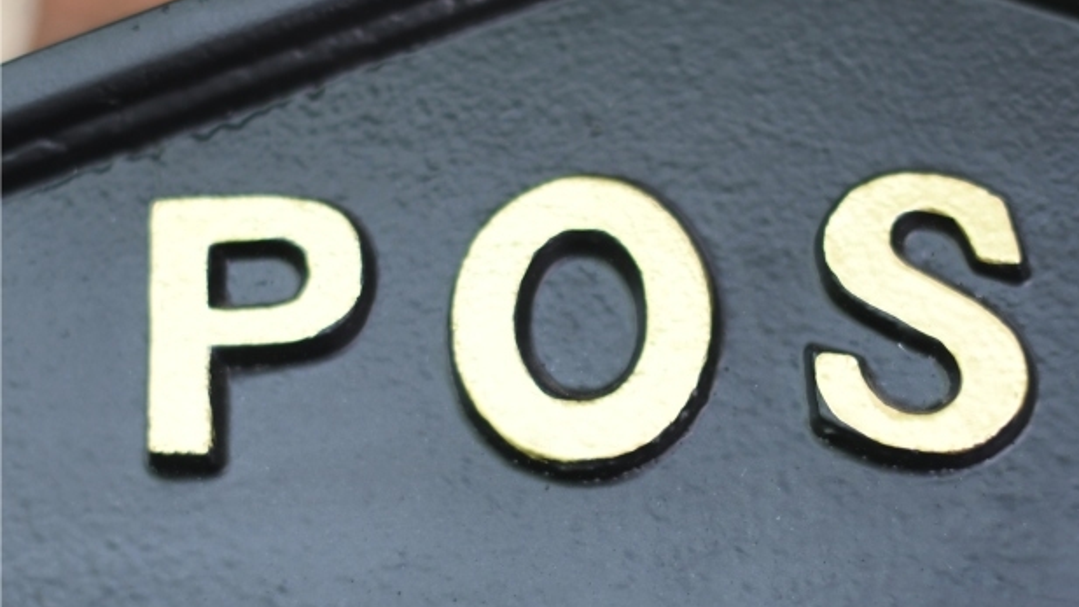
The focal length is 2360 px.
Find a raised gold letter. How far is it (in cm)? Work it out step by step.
Position in the image: (660, 334)
Endpoints: (576, 464), (590, 177)
Size in pixels = √((590 − 576)² + (464 − 177)²) = 287 px
Real size ≈ 3.5 cm
Depth = focal length × real size / size in pixels = 2360 × 3.5 / 287 = 28.8 cm
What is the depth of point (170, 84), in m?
0.298
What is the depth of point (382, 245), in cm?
29.2
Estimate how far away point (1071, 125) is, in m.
0.292
